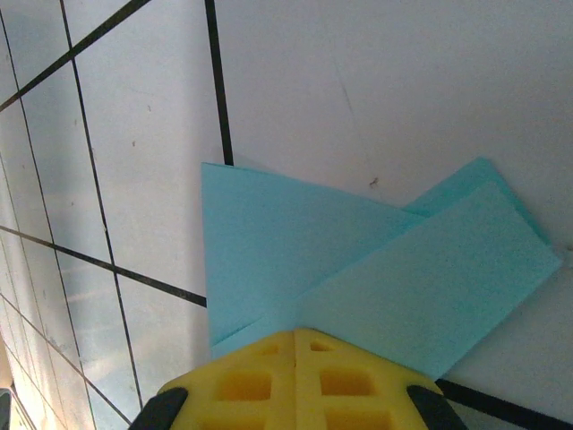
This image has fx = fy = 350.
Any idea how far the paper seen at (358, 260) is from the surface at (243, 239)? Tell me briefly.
I'd say 0.037 m.
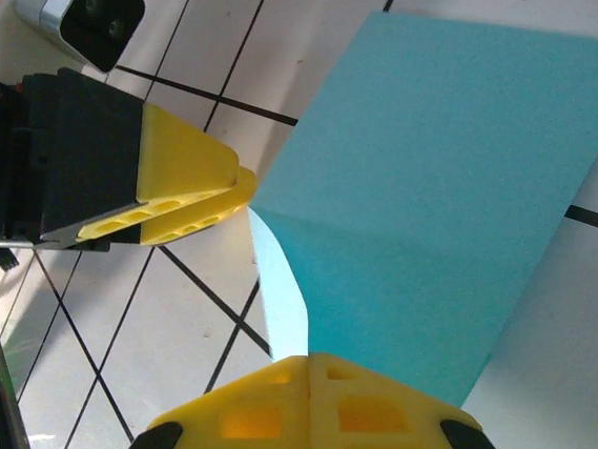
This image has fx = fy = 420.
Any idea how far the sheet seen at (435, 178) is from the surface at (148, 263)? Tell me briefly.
I'd say 0.196 m.
